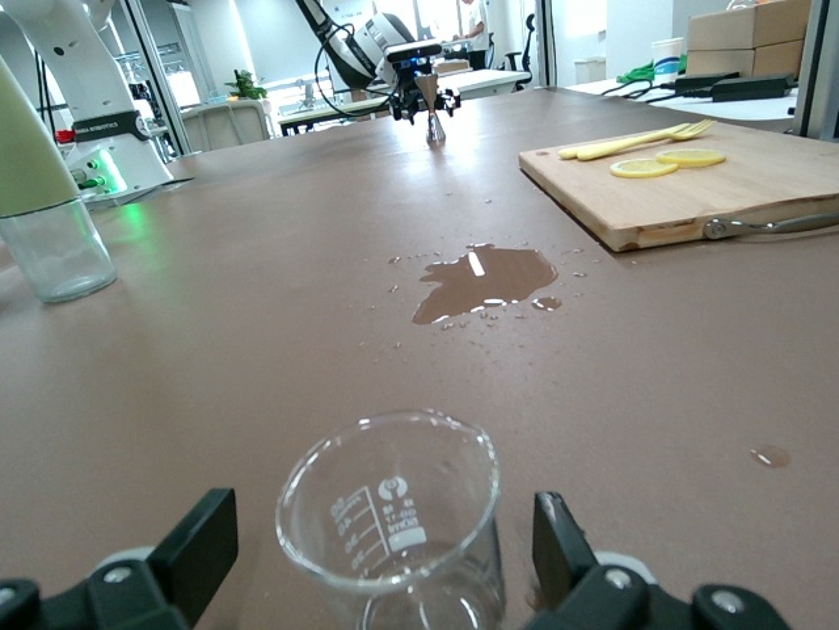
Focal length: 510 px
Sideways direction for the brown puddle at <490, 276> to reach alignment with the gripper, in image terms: left.
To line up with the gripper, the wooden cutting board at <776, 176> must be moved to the left in this image.
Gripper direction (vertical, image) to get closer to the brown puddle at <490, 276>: up.
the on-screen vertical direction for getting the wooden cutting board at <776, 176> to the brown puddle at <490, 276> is down
